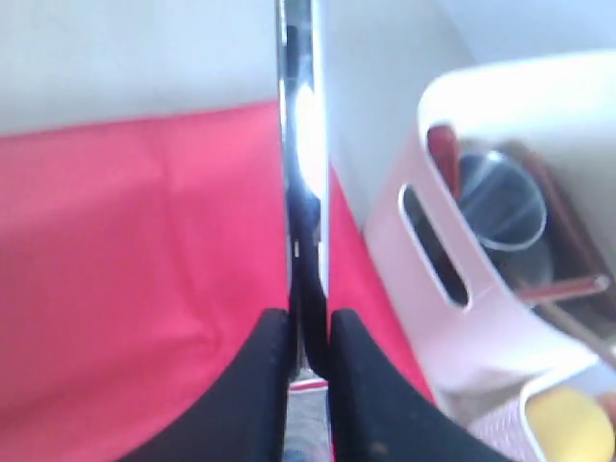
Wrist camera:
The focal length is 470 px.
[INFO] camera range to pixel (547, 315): 256 mm
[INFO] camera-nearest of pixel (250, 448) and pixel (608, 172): pixel (250, 448)
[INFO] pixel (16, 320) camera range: 310 mm
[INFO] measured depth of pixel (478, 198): 356 mm
